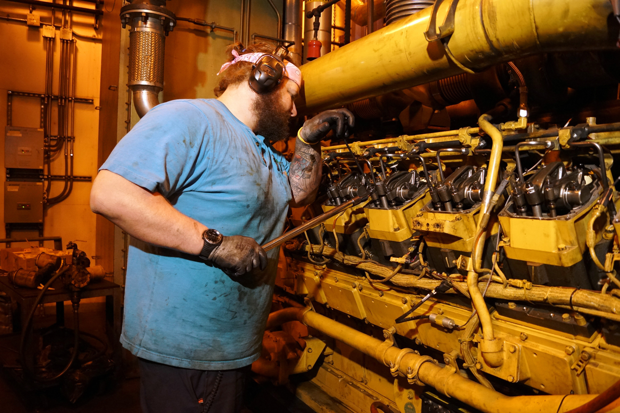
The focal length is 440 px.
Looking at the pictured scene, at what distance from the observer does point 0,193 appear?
18.2ft

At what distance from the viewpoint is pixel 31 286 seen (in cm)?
354

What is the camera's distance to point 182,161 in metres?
1.35

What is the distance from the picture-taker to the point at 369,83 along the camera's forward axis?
1864 mm

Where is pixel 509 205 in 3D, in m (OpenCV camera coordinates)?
(0.72, 0.00, 1.58)

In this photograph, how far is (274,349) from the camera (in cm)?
288

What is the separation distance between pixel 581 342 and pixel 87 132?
6232 mm

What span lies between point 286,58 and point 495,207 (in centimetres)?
103

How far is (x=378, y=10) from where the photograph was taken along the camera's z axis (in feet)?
11.9

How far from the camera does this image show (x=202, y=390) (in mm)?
1523

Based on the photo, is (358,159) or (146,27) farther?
(146,27)

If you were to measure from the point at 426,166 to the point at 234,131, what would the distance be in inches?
39.8

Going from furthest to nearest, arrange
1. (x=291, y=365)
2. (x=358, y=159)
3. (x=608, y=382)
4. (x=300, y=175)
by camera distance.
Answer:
(x=291, y=365), (x=358, y=159), (x=300, y=175), (x=608, y=382)

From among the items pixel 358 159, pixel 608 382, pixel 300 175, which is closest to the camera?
pixel 608 382

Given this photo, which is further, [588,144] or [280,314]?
[280,314]

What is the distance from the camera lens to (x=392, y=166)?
2299 millimetres

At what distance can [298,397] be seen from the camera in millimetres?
2904

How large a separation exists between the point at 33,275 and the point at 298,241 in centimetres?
233

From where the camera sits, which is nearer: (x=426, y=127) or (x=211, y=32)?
(x=426, y=127)

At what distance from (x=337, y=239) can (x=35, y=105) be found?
5.23 meters

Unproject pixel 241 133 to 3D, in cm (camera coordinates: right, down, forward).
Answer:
(-25, -26, 159)

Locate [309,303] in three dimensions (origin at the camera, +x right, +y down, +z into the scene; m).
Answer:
(0.00, 0.63, 2.86)

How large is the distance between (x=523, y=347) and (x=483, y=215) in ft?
1.64
